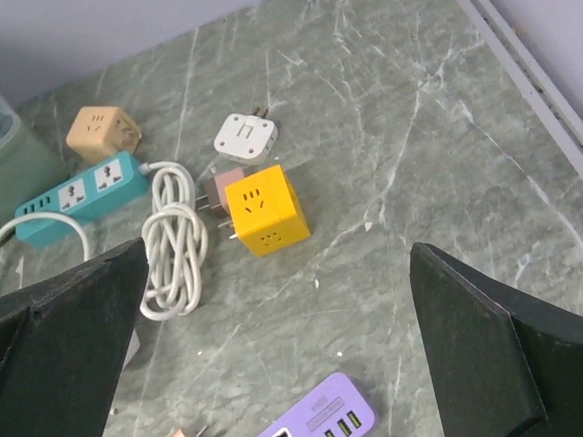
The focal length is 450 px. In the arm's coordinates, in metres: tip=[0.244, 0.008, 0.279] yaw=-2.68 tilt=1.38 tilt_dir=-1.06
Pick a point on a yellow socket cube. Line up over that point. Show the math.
Yellow socket cube: pixel (270, 225)
Spot straight below the gripper: (383, 367)
Offset right in the picture ≈ -0.083 m
Offset up in the picture ≈ 0.117 m
Picture right, in the arm's axes = (cos(yaw), sin(yaw)) = (cos(-2.68), sin(-2.68)) = (-0.895, -0.445)
Picture up, in the arm's axes = (-sin(yaw), cos(yaw)) = (0.445, -0.895)
Move = offset right × picture right + offset up × picture up = -0.083 × (-0.895, -0.445) + 0.117 × (0.445, -0.895) = (0.126, -0.068) m
New position = tip + move = (0.244, 0.008) + (0.126, -0.068) = (0.370, -0.060) m
Distance to move = √(0.126² + (-0.068)²) = 0.143 m
Lined up before moving (within 0.02 m)? 0.143 ≥ 0.02, so no
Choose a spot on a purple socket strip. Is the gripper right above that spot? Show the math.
Purple socket strip: pixel (329, 420)
Spot straight below the gripper: (383, 367)
Offset right in the picture ≈ -0.042 m
Offset up in the picture ≈ -0.041 m
Picture right, in the arm's axes = (cos(yaw), sin(yaw)) = (cos(-2.68), sin(-2.68)) = (-0.895, -0.445)
Picture up, in the arm's axes = (-sin(yaw), cos(yaw)) = (0.445, -0.895)
Move = offset right × picture right + offset up × picture up = -0.042 × (-0.895, -0.445) + (-0.041) × (0.445, -0.895) = (0.019, 0.055) m
New position = tip + move = (0.244, 0.008) + (0.019, 0.055) = (0.263, 0.063) m
Distance to move = √(0.019² + 0.055²) = 0.058 m
Lined up (within 0.02 m)? 0.058 ≥ 0.02, so no
